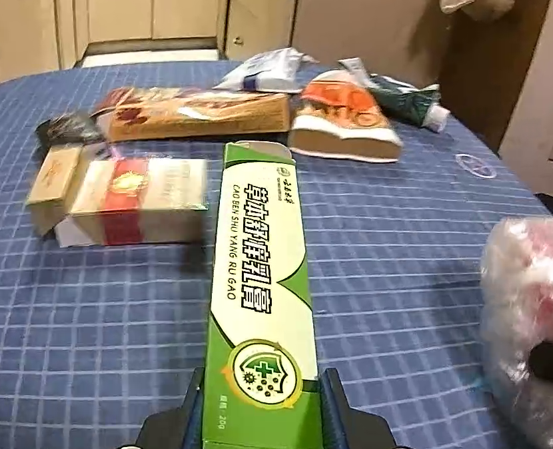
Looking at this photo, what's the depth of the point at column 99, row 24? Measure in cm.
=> 211.6 cm.
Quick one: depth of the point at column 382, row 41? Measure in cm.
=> 108.8 cm.
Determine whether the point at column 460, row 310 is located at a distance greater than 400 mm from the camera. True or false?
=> False.
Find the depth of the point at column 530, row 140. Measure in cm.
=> 107.2 cm.
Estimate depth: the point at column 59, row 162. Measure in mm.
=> 223 mm.
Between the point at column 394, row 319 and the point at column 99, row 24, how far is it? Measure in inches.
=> 101.2 in.
